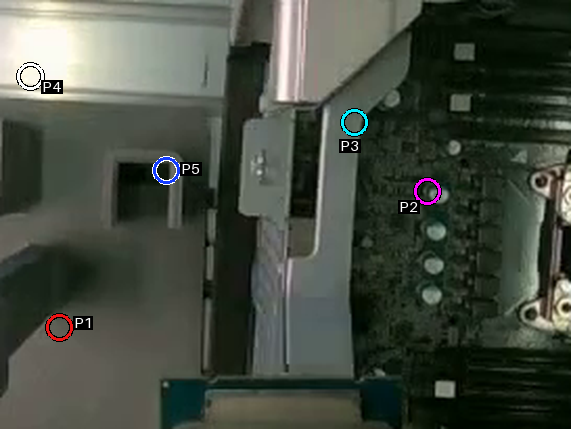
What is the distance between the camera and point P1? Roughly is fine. ~35 centimeters
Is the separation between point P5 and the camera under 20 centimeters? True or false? false
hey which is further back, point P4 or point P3 point P4
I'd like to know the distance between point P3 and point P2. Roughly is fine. ~15 centimeters
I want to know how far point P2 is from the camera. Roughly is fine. ~35 centimeters
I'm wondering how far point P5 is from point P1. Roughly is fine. ~9 centimeters
